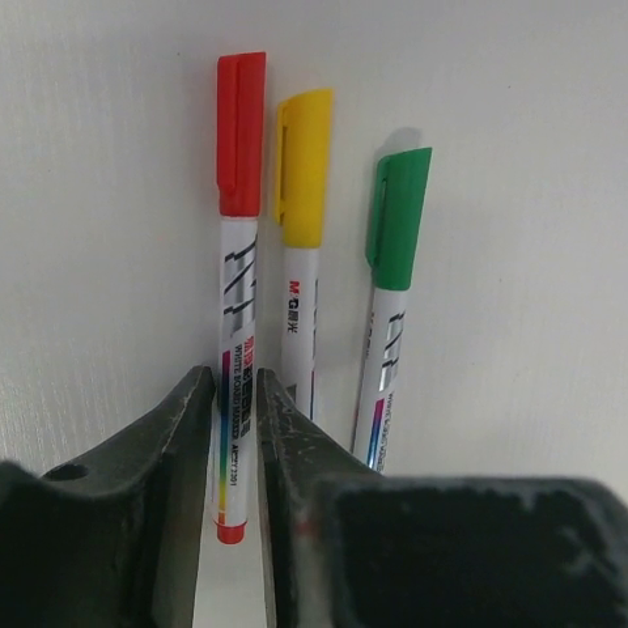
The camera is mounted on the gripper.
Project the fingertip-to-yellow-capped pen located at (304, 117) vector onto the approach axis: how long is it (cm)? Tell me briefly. Around 4.5 cm to go.
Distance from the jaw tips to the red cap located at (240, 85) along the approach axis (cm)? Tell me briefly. 4.2 cm forward.
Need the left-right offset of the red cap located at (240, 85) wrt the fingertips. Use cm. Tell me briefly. Close to 0.5 cm to the left.
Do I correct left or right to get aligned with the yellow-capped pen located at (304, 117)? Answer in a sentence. I'm going with right.
